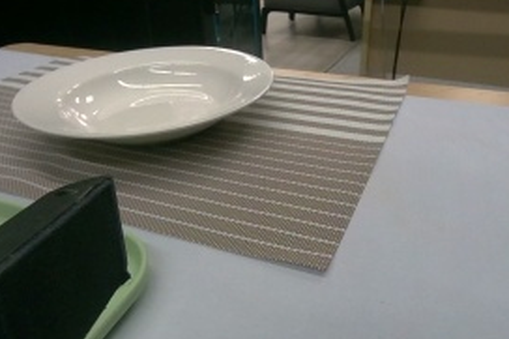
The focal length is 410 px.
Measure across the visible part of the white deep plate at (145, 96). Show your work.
Real span ≈ 19.7 cm
Opposite edges: (14, 109), (271, 83)
Span in the image = √((271 - 14)² + (109 - 83)²) = 258 px
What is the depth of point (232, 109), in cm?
29.5
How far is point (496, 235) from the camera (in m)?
0.231
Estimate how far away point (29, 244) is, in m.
0.052
